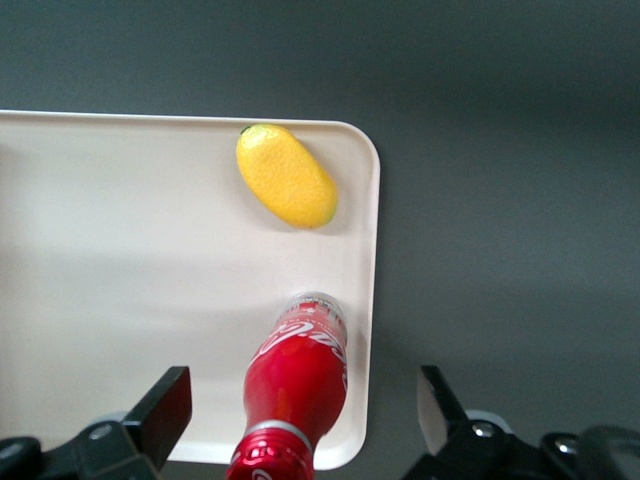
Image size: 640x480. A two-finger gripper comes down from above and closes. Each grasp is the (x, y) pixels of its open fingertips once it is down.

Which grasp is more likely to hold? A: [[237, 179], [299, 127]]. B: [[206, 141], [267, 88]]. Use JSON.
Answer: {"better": "A", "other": "misses"}

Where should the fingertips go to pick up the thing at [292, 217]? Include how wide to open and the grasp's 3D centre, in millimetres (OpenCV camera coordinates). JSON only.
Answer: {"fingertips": [[252, 210], [323, 147]], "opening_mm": 69, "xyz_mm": [-27, -44, 280]}

